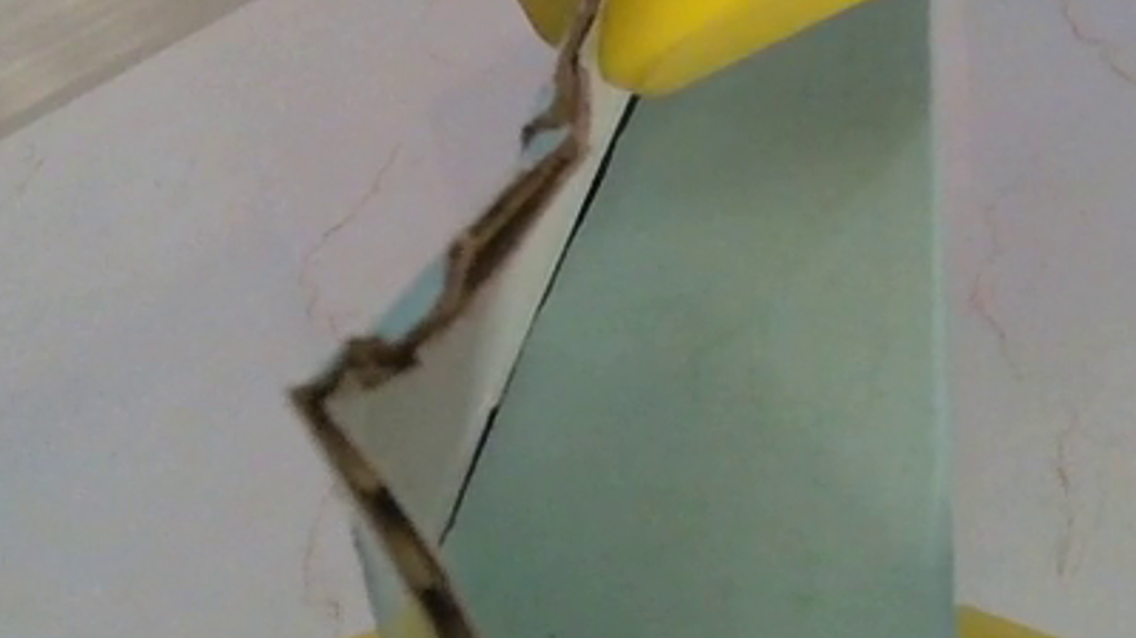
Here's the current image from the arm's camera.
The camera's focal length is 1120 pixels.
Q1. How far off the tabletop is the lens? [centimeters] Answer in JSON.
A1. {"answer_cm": 18.1}

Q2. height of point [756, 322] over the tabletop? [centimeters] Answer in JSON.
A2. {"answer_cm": 13.5}

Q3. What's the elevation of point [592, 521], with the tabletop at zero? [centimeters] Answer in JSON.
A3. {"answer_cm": 13.5}

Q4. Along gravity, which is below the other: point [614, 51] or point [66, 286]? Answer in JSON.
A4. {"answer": "point [66, 286]"}

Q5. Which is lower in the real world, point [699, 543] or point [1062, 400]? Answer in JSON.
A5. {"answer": "point [1062, 400]"}

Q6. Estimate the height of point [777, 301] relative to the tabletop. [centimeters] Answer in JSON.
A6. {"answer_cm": 13.6}

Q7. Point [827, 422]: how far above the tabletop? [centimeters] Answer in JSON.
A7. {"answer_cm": 13.3}

